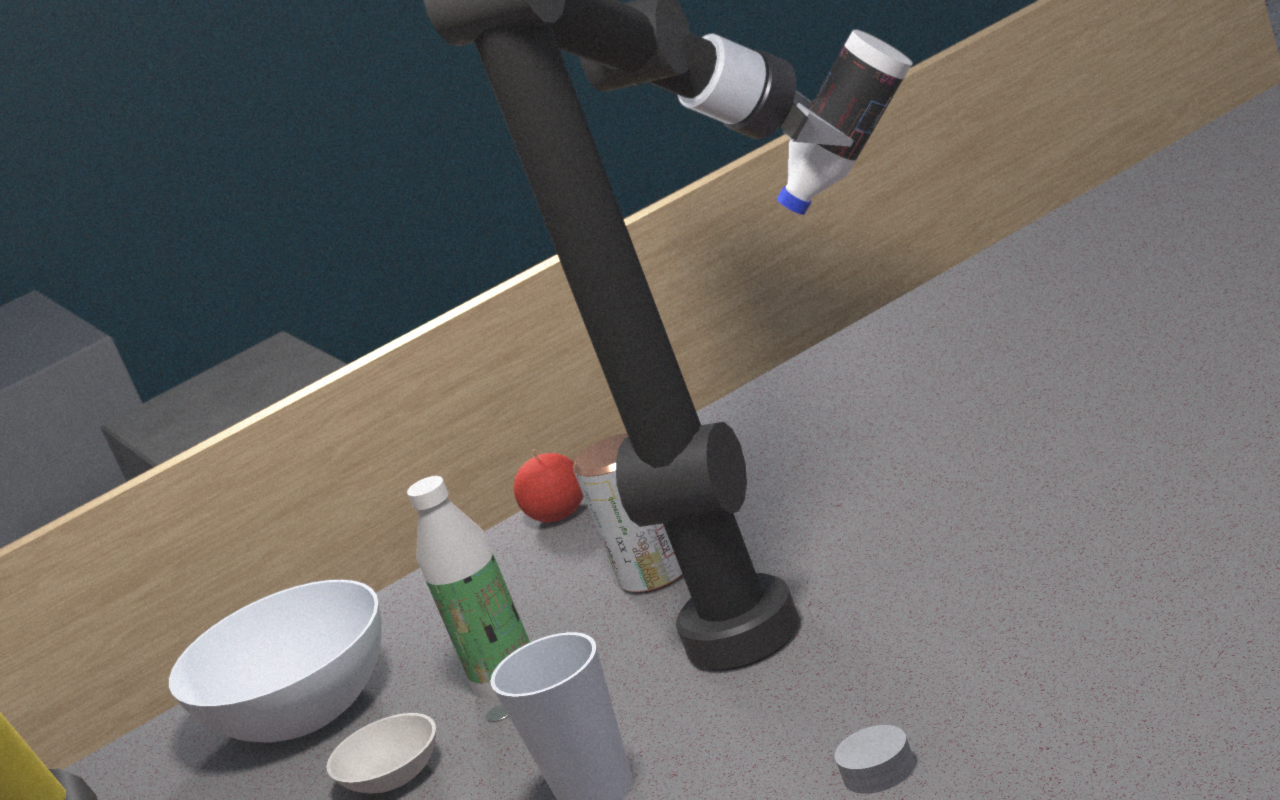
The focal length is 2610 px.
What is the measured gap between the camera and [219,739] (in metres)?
2.216

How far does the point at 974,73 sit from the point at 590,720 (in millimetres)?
1235

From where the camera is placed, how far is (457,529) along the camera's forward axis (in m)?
2.065

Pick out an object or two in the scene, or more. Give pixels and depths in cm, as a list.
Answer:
- coin (497, 714): 208.1 cm
- bottle (846, 111): 236.8 cm

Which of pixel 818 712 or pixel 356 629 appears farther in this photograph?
pixel 356 629

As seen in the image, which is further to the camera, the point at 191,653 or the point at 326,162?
the point at 326,162

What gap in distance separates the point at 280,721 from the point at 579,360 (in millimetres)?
713

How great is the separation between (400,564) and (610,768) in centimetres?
81.7

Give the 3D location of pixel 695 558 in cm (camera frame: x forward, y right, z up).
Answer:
(199.9, 4.3, -12.2)

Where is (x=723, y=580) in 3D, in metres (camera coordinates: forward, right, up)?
(2.005, 0.064, -0.139)

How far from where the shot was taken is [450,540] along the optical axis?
2062mm

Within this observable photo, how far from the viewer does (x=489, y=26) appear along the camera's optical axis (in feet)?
6.004

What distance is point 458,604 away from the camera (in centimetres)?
207.7

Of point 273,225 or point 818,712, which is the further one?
point 273,225

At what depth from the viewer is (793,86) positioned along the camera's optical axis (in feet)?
7.649

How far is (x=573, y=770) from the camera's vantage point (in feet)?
6.166

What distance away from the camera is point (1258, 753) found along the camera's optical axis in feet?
5.523

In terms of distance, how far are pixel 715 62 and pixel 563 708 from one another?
2.269 feet
